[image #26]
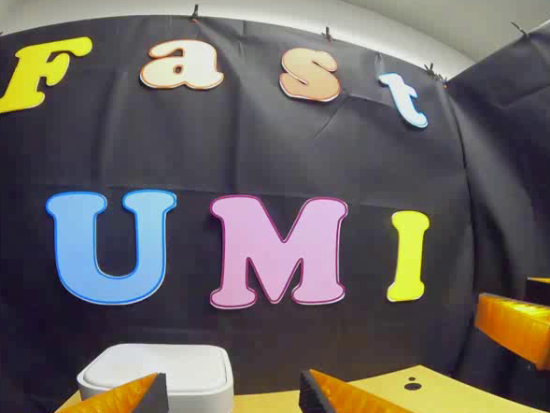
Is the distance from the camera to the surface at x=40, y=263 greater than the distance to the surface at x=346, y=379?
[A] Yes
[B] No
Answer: B
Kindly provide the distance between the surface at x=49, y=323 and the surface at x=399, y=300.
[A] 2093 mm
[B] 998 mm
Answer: B
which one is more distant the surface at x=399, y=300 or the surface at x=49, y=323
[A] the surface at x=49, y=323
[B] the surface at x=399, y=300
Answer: B
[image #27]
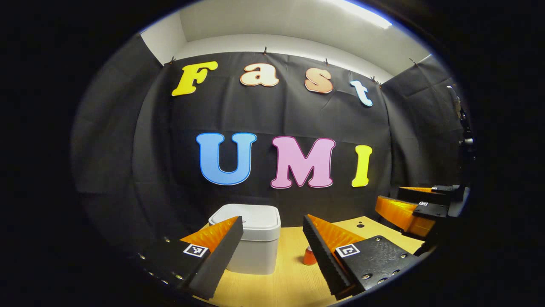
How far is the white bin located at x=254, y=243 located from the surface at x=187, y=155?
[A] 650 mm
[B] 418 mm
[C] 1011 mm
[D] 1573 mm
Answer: A
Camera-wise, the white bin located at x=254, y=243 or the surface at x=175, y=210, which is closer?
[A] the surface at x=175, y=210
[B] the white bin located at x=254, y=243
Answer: B
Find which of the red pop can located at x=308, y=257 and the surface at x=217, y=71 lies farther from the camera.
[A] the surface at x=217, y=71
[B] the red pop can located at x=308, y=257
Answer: A
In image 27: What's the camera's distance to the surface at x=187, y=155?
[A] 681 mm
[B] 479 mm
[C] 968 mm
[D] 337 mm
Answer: A
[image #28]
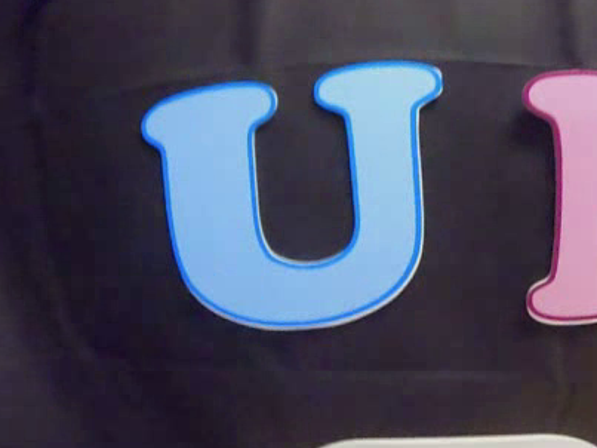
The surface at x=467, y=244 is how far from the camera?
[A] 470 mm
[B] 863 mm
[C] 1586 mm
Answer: A
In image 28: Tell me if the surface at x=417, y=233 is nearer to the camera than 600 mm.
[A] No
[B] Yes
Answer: B
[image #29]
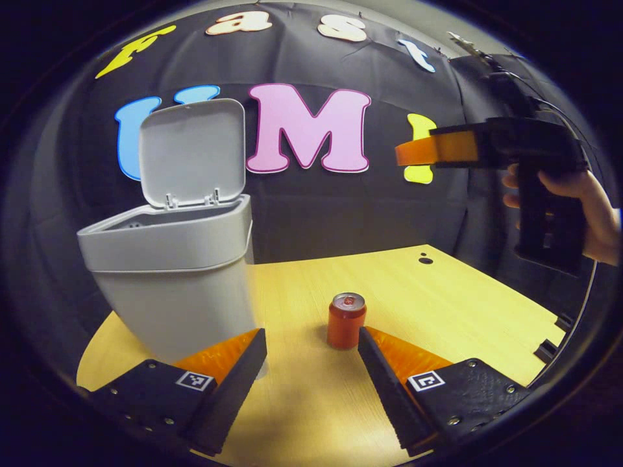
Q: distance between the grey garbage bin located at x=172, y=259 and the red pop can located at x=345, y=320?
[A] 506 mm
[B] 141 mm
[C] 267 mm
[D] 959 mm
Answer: C
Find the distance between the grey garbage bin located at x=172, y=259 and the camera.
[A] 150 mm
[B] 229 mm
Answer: A
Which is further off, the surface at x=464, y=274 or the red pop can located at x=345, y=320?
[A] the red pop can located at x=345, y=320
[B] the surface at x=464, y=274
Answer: B
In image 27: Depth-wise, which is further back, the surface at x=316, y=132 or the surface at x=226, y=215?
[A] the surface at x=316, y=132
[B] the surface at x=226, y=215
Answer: A
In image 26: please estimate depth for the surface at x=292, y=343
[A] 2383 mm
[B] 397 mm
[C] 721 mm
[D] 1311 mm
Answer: C
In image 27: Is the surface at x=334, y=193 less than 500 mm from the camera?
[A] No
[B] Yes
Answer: A
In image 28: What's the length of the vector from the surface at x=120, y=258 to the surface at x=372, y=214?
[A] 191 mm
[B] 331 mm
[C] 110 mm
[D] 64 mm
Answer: B
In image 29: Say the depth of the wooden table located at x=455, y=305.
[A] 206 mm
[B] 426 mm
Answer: B
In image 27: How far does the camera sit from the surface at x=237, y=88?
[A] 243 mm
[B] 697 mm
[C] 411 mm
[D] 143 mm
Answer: B
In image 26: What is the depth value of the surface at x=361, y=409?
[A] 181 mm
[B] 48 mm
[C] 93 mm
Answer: C
